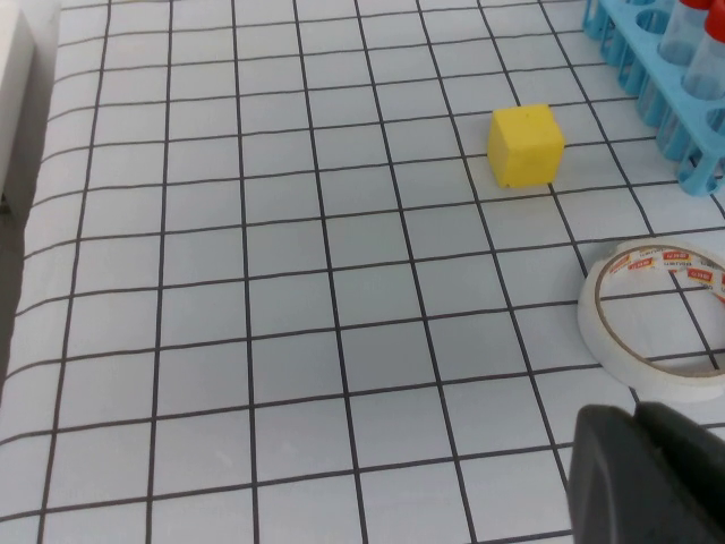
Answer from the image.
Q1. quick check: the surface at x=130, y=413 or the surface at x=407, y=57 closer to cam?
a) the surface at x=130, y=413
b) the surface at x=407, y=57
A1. a

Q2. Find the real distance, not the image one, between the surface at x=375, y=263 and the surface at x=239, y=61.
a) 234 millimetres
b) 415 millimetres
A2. a

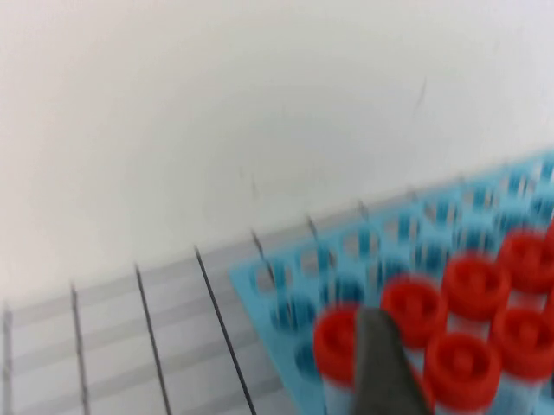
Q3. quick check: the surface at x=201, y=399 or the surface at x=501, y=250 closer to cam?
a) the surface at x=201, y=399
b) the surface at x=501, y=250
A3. b

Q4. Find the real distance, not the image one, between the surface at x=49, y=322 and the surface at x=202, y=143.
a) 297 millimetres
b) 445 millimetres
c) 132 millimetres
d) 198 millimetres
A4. d

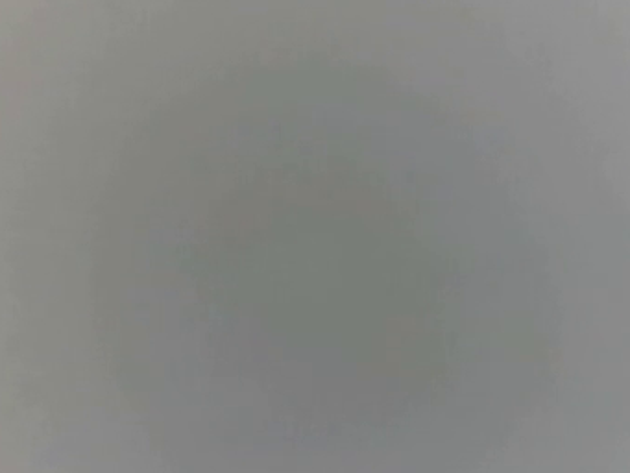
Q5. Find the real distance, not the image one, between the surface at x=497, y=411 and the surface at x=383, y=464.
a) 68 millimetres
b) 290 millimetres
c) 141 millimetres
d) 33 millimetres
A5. a

